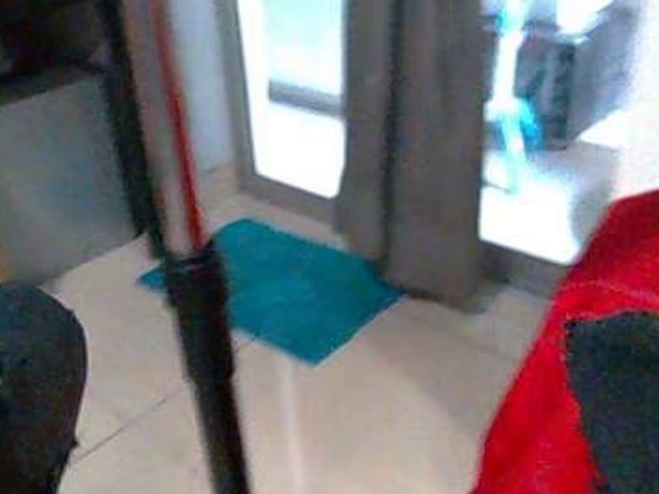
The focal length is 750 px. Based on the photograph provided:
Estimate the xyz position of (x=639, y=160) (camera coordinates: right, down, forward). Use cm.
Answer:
(31.2, -8.7, 78.8)

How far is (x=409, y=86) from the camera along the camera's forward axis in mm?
1194

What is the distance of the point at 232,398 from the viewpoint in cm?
39.0

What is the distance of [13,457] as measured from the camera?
72 millimetres

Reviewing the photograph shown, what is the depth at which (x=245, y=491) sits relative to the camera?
41.9 centimetres

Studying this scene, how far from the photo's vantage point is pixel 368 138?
1.277 metres

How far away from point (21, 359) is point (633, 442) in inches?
2.77

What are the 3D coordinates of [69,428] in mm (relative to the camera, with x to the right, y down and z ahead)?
(-31, 22, 88)

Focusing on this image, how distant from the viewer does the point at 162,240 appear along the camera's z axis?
1.128ft

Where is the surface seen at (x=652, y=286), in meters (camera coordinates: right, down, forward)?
(0.103, 0.013, 0.249)

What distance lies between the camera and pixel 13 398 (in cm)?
7.4

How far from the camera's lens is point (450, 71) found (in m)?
1.153

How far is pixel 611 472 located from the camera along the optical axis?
0.315 feet
